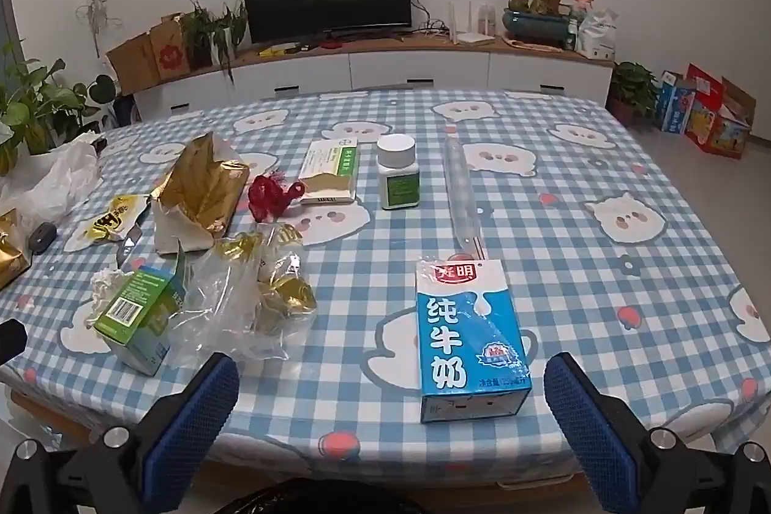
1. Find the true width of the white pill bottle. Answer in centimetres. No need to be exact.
4
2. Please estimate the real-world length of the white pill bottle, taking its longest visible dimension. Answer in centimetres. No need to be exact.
7
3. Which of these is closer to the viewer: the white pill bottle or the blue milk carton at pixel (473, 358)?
blue milk carton
